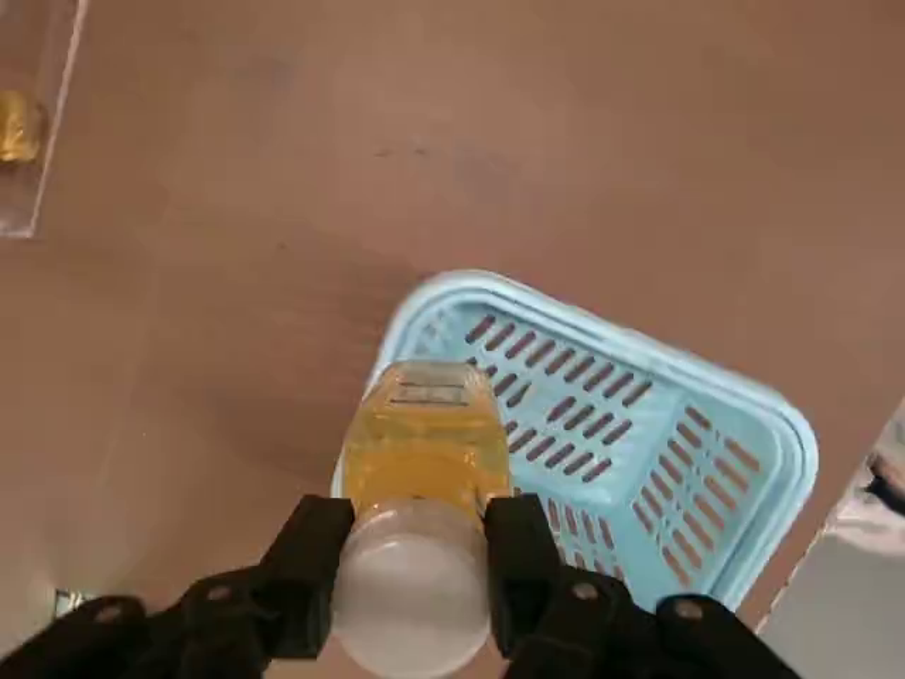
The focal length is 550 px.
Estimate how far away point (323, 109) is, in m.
0.507
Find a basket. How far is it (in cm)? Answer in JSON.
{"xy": [679, 453], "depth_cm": 53.0}
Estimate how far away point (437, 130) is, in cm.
51.0
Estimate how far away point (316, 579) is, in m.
0.104
